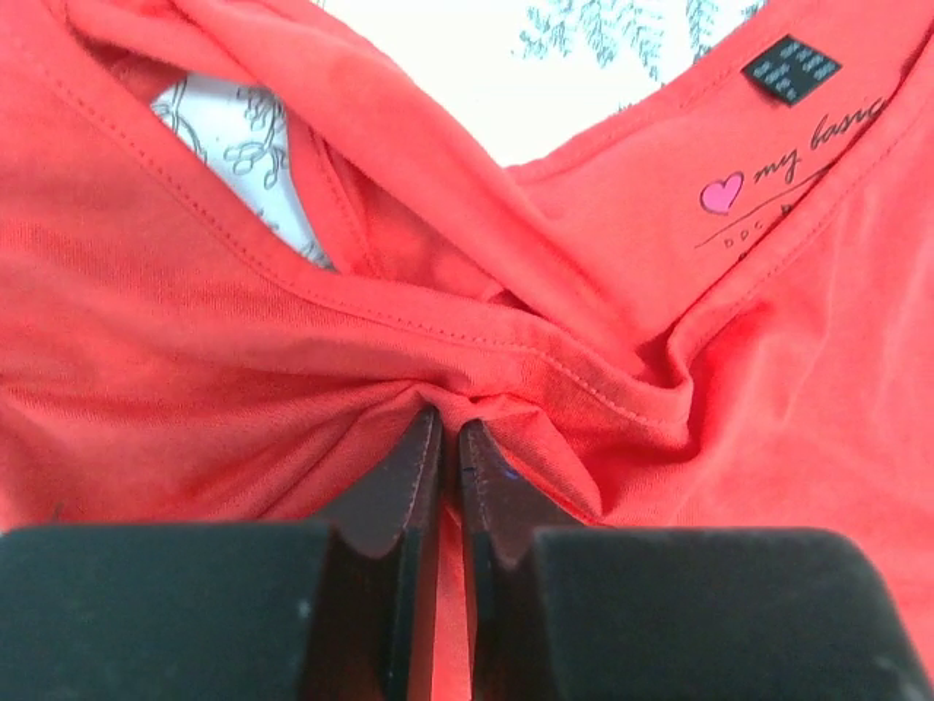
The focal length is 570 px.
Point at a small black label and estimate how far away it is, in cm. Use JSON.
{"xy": [791, 69], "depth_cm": 14.5}
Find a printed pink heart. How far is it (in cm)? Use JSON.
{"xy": [723, 192], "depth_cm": 14.7}
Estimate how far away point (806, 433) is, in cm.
16.7
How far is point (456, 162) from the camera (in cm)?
13.2
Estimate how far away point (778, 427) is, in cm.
16.4
